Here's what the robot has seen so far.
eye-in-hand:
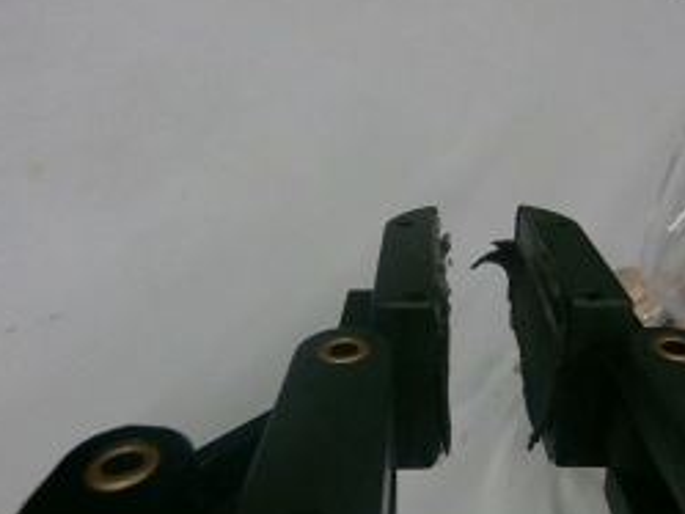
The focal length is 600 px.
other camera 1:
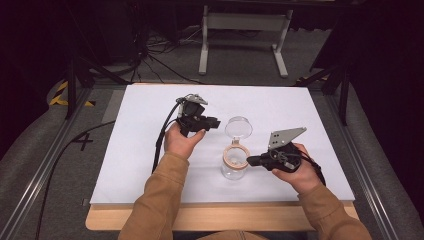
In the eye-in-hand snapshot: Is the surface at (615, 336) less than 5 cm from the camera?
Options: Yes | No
No
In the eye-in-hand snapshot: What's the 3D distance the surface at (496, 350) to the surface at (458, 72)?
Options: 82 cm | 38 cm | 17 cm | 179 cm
17 cm
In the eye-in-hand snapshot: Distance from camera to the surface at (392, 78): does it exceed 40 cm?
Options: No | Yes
No
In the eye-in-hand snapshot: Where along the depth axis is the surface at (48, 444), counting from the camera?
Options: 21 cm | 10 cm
21 cm
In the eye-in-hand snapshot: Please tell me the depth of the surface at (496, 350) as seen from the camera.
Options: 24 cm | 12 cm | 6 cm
24 cm
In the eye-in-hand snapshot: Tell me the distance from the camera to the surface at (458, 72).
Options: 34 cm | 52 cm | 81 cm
34 cm
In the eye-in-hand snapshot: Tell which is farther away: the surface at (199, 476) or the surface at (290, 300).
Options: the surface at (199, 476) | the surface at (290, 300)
the surface at (290, 300)
